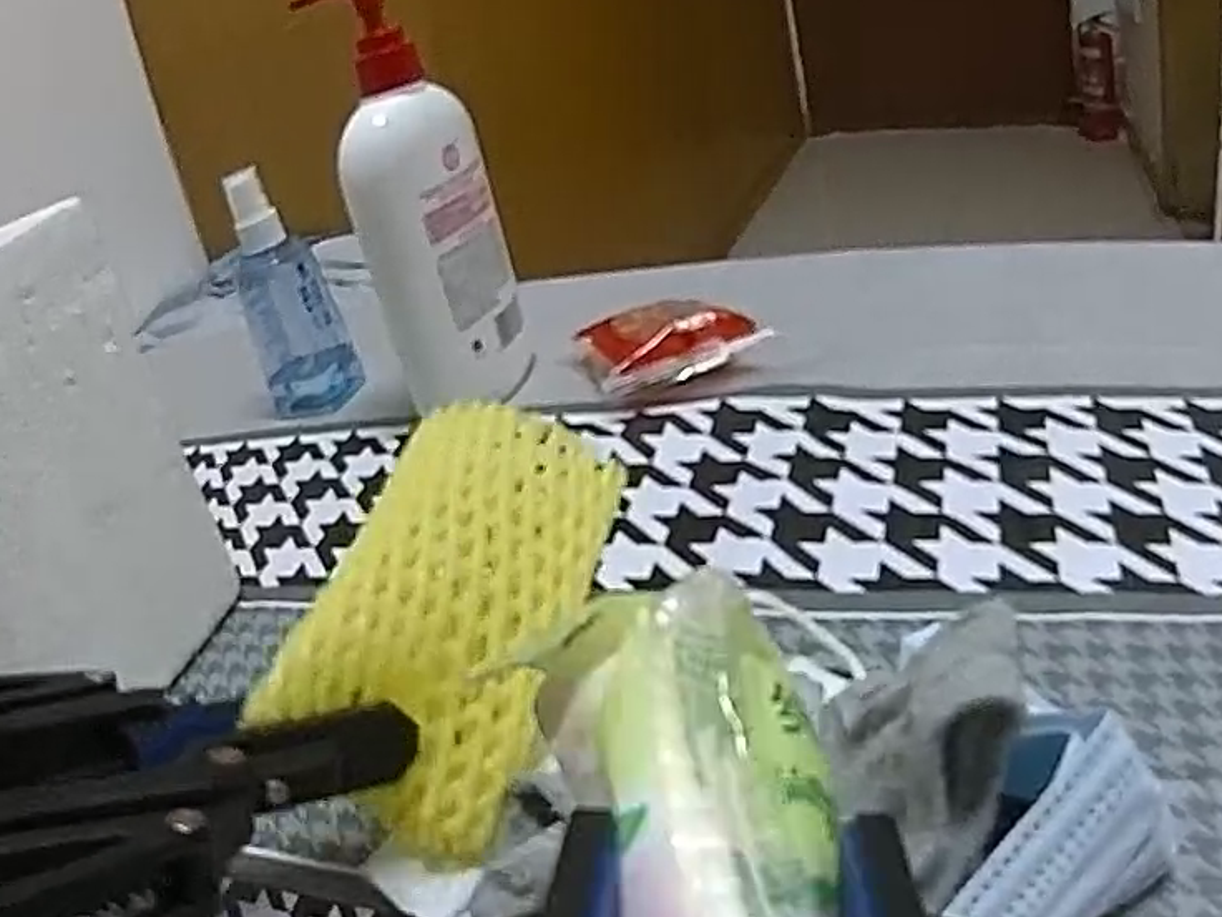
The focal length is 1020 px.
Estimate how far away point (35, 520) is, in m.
0.257
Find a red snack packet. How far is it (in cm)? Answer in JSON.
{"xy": [658, 344], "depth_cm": 40.1}
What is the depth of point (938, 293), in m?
0.456
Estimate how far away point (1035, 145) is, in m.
3.227
